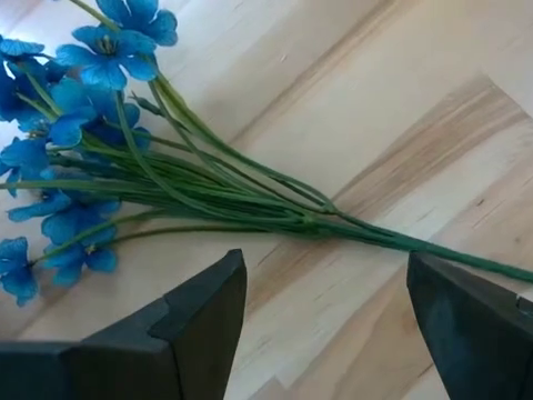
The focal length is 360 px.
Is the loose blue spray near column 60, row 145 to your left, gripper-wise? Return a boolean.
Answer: true
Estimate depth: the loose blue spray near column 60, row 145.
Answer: about 14.5 cm
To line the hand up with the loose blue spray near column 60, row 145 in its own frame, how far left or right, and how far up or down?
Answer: 10.6 cm left; 2.8 cm up
